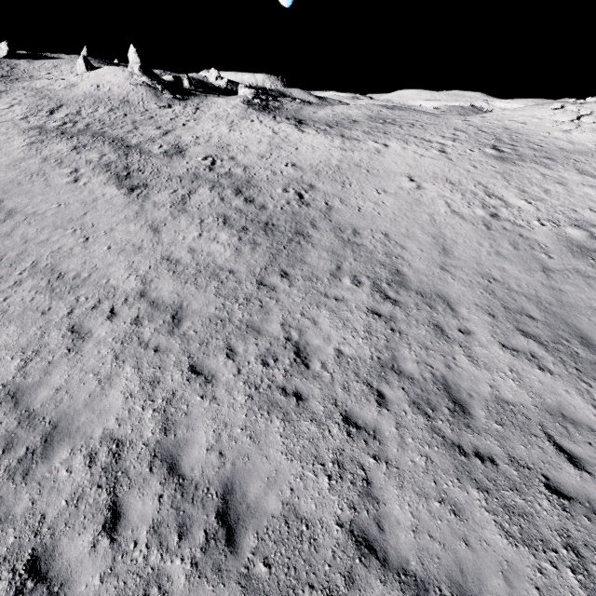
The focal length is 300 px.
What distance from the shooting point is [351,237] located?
13836 millimetres

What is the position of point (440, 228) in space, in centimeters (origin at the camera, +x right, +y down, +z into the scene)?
(722, -353, 1515)

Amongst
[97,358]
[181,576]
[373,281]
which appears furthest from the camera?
[373,281]

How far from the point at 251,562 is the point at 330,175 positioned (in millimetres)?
19679

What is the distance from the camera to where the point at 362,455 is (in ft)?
20.4

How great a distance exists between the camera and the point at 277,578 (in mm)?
4629

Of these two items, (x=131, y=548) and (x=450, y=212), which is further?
(x=450, y=212)

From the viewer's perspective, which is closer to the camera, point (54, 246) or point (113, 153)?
point (54, 246)

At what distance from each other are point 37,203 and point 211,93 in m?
64.0

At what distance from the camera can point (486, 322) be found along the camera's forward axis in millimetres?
9898

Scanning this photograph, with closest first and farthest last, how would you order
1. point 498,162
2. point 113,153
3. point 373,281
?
point 373,281 < point 113,153 < point 498,162

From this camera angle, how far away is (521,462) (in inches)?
248

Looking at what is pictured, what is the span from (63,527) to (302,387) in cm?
501

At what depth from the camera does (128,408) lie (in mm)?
6816

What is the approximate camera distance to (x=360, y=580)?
184 inches

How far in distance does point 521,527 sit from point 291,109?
4486 centimetres

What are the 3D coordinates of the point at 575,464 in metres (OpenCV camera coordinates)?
(5.91, 3.53, 6.34)

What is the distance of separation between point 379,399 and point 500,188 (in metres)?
19.0

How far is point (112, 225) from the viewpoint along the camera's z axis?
13461 mm

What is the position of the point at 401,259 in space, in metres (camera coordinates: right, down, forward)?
(4.44, -1.65, 12.74)

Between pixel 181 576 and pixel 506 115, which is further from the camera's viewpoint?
pixel 506 115

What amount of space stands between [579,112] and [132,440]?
42325 mm

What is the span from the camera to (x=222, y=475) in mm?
5797
